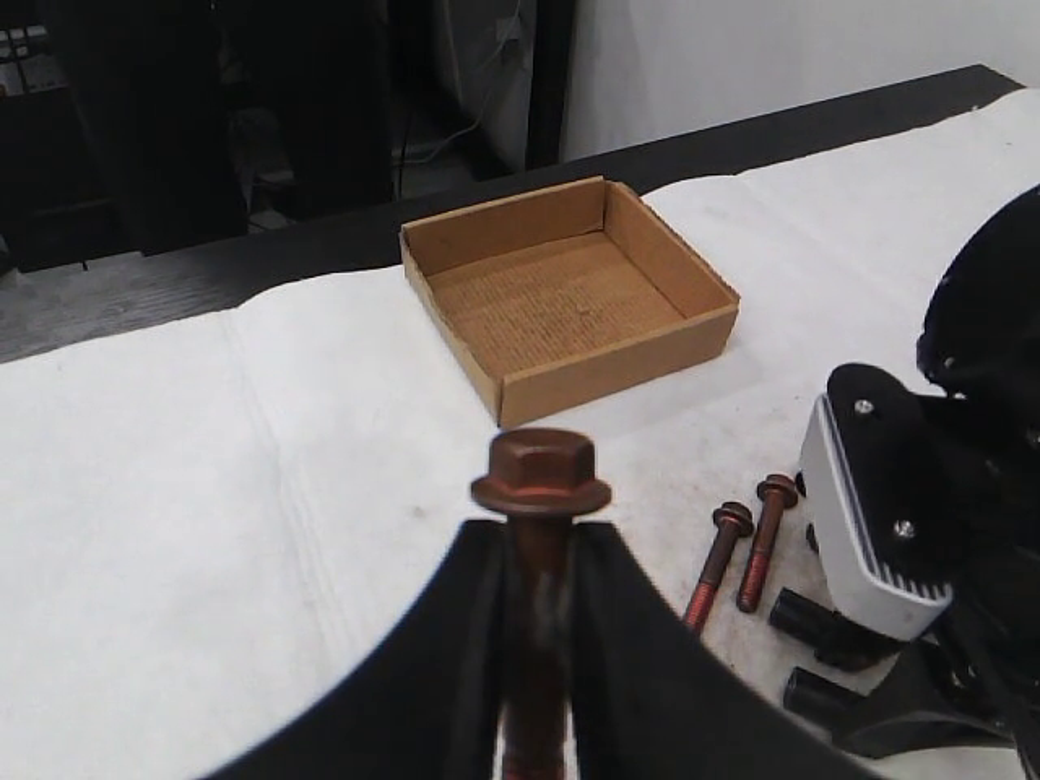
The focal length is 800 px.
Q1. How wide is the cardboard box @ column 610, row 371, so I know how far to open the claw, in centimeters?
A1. ~16.8 cm

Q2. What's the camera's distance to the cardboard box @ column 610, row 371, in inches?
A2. ~17.4 in

